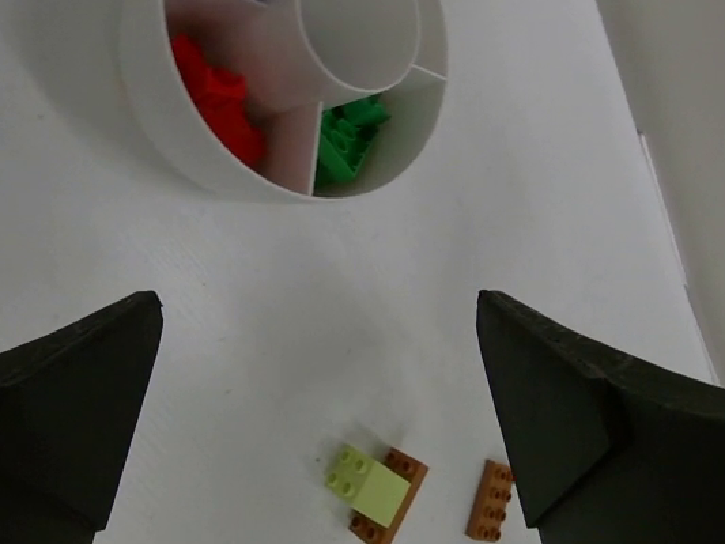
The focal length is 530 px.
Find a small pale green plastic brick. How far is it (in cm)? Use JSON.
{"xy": [361, 480], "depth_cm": 33.4}
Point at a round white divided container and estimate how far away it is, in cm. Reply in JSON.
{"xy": [346, 26], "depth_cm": 24.9}
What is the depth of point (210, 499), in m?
0.31
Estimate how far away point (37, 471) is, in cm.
9.0
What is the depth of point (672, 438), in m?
0.06
